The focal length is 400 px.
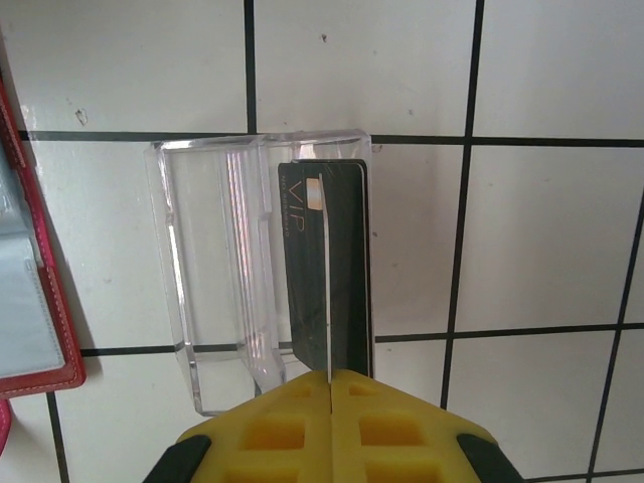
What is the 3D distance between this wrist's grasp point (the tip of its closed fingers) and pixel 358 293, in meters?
0.036

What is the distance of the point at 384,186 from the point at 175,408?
0.152m

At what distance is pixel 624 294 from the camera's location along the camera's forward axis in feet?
0.710

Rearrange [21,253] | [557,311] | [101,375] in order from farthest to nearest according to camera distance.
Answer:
[557,311]
[101,375]
[21,253]

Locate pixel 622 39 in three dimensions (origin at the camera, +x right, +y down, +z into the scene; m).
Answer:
(0.140, -0.096, 0.183)

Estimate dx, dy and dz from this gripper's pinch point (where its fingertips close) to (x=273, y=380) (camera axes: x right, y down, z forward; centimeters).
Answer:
(-2.6, 3.4, 10.7)

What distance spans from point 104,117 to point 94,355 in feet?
0.362

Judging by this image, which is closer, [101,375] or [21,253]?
[21,253]

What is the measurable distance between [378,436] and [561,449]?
23.1 cm

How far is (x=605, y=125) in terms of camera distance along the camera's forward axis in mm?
192

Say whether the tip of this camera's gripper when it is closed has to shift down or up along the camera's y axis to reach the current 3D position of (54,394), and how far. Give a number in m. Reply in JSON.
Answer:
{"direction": "down", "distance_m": 0.038}

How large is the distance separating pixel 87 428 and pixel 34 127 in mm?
144

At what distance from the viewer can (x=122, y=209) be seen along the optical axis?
0.573ft

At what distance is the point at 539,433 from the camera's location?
0.232 metres

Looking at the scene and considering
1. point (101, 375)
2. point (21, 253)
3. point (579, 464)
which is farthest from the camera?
point (579, 464)

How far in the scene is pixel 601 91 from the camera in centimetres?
18.8

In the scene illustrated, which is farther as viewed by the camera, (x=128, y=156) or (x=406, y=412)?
(x=128, y=156)

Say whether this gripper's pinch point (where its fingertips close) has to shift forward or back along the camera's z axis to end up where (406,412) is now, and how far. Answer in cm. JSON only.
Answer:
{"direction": "back", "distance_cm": 2.4}

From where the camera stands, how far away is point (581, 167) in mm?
196

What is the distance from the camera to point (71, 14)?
0.155 m

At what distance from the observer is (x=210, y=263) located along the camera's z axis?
0.604ft

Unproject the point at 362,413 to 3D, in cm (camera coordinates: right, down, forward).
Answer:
(0.7, 3.0, 7.0)

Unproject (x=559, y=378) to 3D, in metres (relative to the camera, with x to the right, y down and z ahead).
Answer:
(0.136, 0.076, 0.225)

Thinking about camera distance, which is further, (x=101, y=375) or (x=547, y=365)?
(x=547, y=365)

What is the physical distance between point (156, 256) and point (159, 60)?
0.274ft

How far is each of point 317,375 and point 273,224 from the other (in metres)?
0.105

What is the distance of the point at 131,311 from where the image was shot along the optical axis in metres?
0.186
